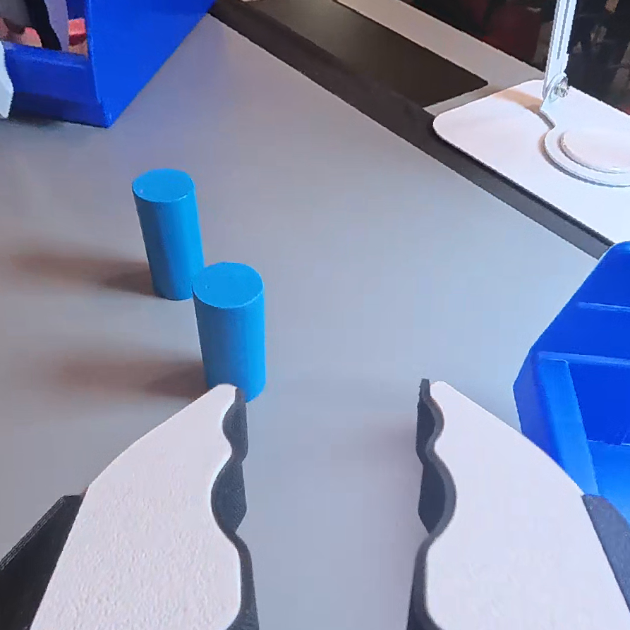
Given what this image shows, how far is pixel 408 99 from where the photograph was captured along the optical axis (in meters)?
0.52

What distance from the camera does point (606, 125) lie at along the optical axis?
49.5cm

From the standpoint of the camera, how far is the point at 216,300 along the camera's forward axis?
238mm

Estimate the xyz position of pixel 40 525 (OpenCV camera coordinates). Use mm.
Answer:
(-42, 33, 84)

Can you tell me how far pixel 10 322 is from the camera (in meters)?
0.31

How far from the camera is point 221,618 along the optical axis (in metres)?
0.07

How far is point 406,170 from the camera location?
441 mm

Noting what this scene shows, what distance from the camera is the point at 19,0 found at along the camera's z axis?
17.38 inches

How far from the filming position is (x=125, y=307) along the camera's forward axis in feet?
1.05

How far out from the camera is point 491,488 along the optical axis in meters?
0.09
